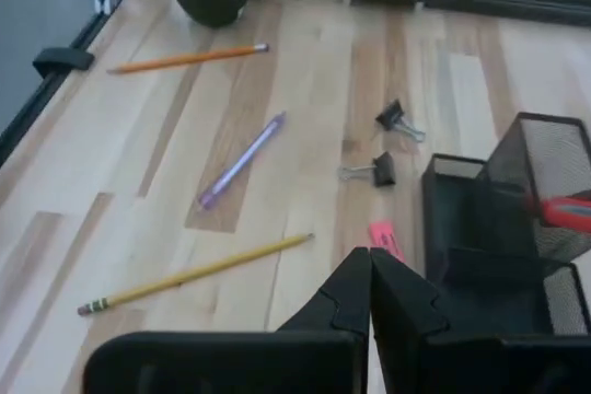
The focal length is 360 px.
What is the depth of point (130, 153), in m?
0.35
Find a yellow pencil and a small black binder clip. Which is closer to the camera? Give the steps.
Yellow pencil: pixel (106, 302), depth ≈ 27.5 cm
Small black binder clip: pixel (393, 120), depth ≈ 40.1 cm
Compare the depths: 27.5 < 40.1
Closer to the camera: yellow pencil
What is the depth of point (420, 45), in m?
0.49
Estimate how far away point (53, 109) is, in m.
0.38
